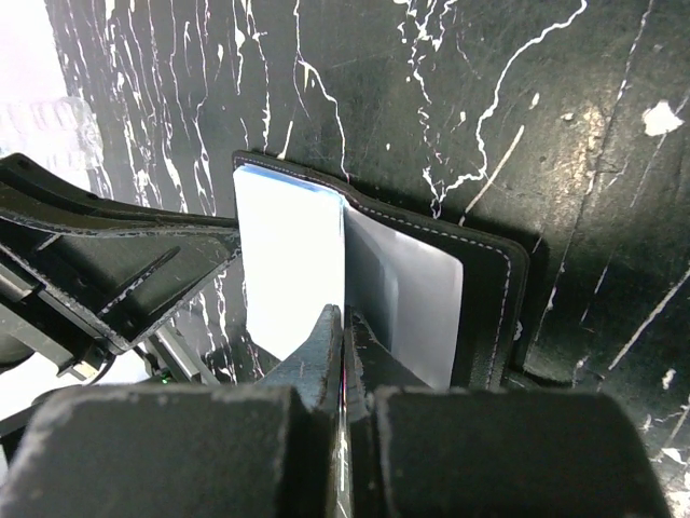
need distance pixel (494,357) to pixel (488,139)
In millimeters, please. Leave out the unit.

62

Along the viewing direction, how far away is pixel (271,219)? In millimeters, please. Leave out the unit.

188

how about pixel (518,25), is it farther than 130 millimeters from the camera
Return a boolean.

False

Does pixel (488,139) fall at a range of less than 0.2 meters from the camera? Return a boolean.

True

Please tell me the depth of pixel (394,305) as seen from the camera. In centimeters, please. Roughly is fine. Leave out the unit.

15

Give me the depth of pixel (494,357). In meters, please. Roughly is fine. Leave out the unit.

0.12

